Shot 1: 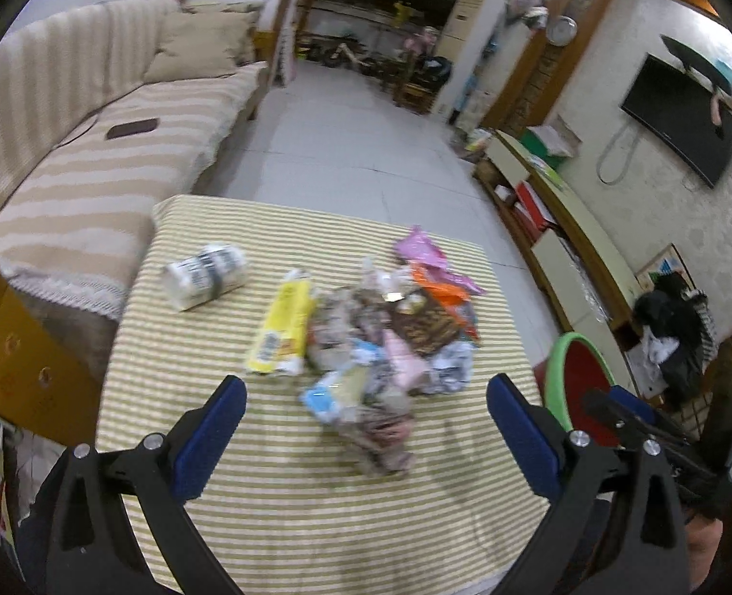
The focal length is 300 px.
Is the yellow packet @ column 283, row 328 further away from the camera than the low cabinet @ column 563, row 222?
No

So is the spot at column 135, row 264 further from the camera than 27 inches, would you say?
No

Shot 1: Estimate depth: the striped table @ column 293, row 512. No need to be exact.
8 inches

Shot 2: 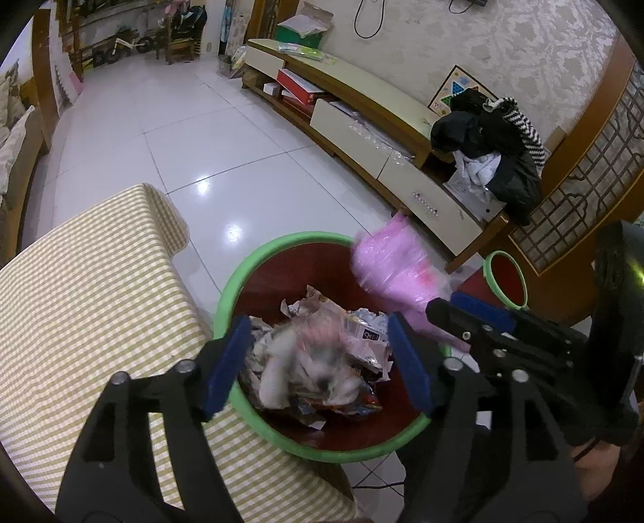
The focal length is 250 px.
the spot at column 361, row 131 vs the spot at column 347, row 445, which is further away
The spot at column 361, row 131

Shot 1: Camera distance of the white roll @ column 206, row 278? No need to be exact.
11 inches

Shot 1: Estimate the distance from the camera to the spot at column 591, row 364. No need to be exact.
17 inches

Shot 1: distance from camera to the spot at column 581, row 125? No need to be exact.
51 inches

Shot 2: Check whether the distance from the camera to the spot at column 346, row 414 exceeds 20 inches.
No

